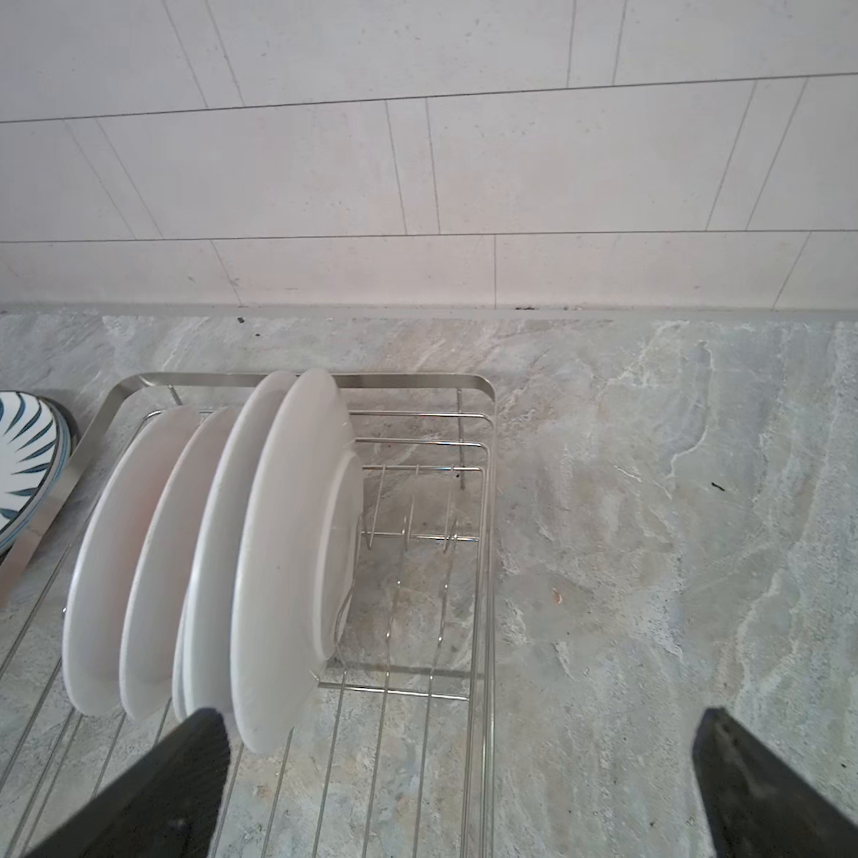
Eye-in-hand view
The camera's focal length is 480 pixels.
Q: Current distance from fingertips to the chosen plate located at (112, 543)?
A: approx. 0.220 m
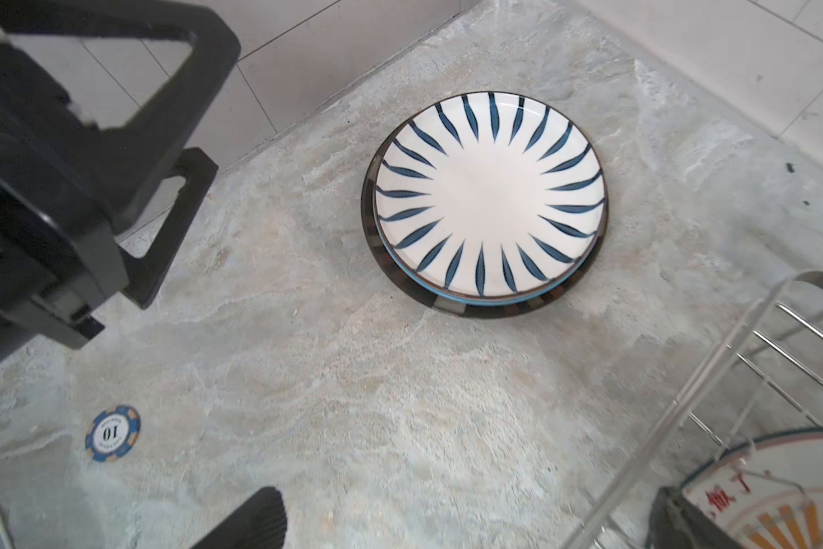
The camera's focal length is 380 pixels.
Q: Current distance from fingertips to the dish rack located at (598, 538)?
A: approx. 0.232 m
